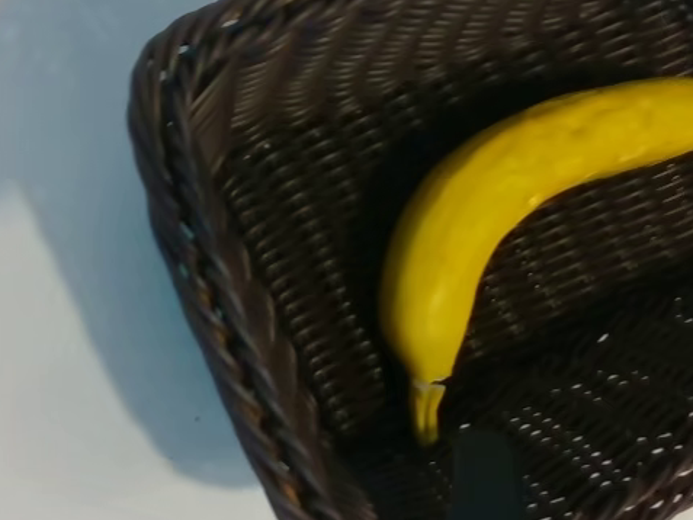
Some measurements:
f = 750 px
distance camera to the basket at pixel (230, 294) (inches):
4.4
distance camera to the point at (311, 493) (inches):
4.5
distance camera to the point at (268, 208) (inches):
5.6
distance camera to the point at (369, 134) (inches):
5.7
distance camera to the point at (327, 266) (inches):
5.7
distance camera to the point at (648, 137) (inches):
5.7
